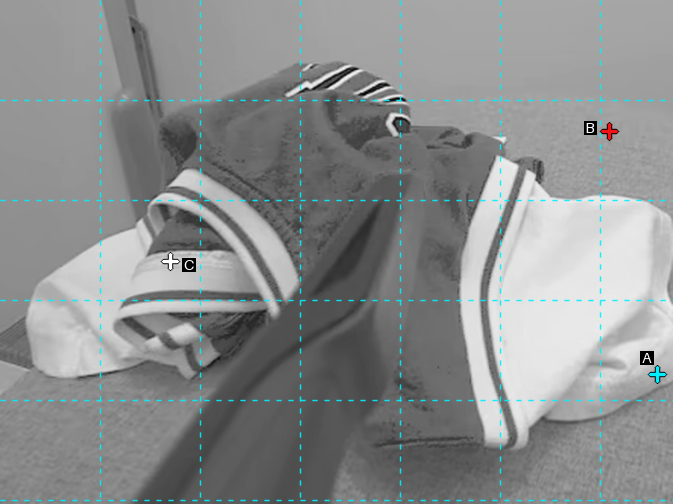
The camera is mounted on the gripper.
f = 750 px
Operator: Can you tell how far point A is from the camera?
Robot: 26.3 centimeters
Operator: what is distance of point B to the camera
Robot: 44.2 centimeters
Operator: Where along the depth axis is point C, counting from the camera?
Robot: 30.3 centimeters
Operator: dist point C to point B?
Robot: 27.8 centimeters
